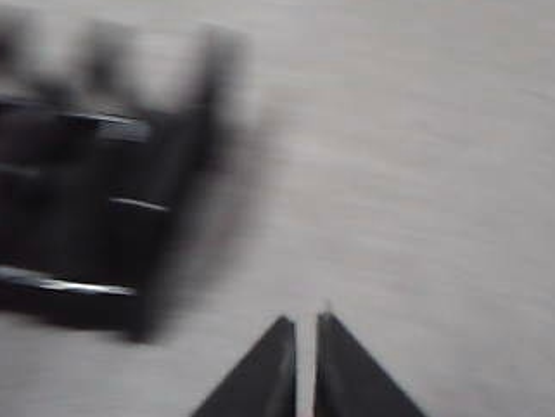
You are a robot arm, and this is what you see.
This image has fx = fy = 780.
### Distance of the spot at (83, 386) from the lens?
It's roughly 303 millimetres from the lens.

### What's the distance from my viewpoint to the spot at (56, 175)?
About 345 millimetres from the camera.

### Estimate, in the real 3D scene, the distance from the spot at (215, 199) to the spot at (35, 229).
Around 88 millimetres, point to point.

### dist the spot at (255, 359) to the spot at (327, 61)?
Roughly 381 millimetres in a straight line.

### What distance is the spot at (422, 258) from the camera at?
I'd say 361 millimetres.

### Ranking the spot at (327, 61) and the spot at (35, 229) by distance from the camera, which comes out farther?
The spot at (327, 61) is further.

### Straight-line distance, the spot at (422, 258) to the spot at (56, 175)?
Close to 169 millimetres.

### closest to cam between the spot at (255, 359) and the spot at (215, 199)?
Should be the spot at (255, 359).

